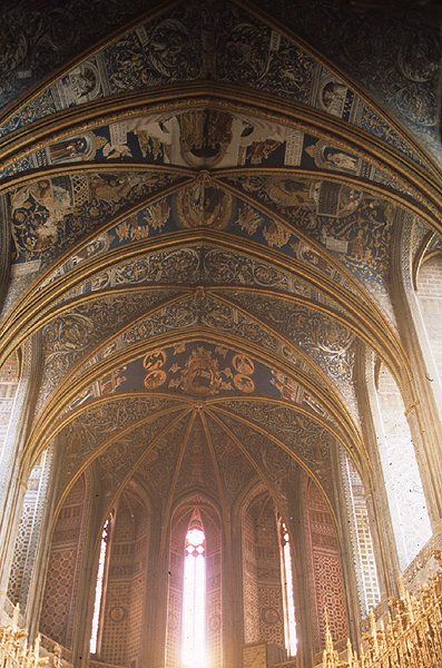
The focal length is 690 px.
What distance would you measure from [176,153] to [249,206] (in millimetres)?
1970

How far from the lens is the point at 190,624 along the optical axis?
1980 cm

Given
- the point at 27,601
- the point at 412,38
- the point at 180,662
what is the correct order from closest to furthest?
1. the point at 412,38
2. the point at 27,601
3. the point at 180,662

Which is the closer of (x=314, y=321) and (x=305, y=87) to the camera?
(x=305, y=87)

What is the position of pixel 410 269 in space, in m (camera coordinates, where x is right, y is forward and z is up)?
(3.70, 13.41, 1.25)

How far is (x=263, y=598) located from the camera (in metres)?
19.9

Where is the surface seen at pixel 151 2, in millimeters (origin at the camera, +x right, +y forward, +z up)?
(-1073, 10664, 5147)

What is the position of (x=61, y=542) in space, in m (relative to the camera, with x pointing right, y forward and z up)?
(-4.48, 19.31, -5.88)

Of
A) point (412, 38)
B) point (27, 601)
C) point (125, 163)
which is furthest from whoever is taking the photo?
point (27, 601)

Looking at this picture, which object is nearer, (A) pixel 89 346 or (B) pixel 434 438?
(B) pixel 434 438

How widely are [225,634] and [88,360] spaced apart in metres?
8.71

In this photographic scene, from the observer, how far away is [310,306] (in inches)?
598

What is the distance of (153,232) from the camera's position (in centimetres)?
1451

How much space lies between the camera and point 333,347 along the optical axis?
16.3 metres

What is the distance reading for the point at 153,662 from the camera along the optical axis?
59.7ft

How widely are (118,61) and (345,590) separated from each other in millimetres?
12614

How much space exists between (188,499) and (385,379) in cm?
890

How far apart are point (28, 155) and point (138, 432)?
35.8 feet

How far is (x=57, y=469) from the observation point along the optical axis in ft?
60.1

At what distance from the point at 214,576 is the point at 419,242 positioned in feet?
40.0

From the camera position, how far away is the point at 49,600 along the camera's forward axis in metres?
18.1

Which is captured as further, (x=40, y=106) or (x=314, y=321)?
(x=314, y=321)

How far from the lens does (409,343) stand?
42.0 feet
